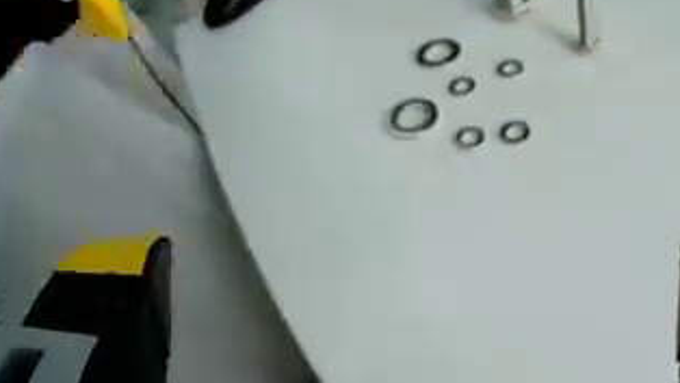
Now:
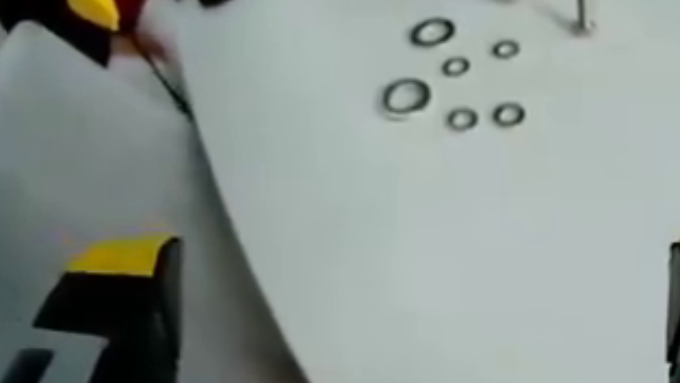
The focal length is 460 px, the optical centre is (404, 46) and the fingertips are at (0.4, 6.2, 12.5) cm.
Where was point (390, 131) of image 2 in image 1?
[398, 150]
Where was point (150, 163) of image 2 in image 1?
[161, 181]
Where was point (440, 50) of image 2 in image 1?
[446, 70]
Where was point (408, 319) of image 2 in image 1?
[420, 329]
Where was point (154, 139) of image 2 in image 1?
[165, 158]
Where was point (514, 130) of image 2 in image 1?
[520, 147]
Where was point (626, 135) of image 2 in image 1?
[630, 148]
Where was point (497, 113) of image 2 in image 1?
[503, 131]
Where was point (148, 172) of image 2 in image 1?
[160, 189]
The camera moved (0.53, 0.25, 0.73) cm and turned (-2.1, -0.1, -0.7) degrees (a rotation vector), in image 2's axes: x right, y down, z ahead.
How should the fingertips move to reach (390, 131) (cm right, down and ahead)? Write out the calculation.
Match in image 1: (398, 150)
Lens distortion: small
Corrected for the turn = (398, 150) rotated by (2.1, 0.1, 0.7) degrees = (398, 132)
Shift in x = 398 - 390 = 8 px, too small to triangulate
Depth ≈ 28.1 cm
Right of the camera = (x - centre x) × depth / focal length = (390 - 404) × 28.1 / 460 = -0.9 cm
Down from the camera = (y - centre y) × depth / focal length = (131 - 46) × 28.1 / 460 = 5.2 cm
Offset = (right, down, depth) - fingertips = (-0.9, 5.2, 28.1) - (0.4, 6.2, 12.5) = (-1.3, -1.0, 15.6) cm
Would closing now pinch that exact spot? no
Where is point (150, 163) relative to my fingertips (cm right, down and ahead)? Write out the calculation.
Match in image 1: (161, 181)
Lens distortion: too large to triangulate
Depth ≈ 29.2 cm
Right of the camera ≈ -18.6 cm
Down from the camera ≈ 8.6 cm
Offset = (right, down, depth) - fingertips = (-18.6, 8.6, 29.2) - (0.4, 6.2, 12.5) = (-19.0, 2.4, 16.7) cm
Would closing now pinch that exact spot? no
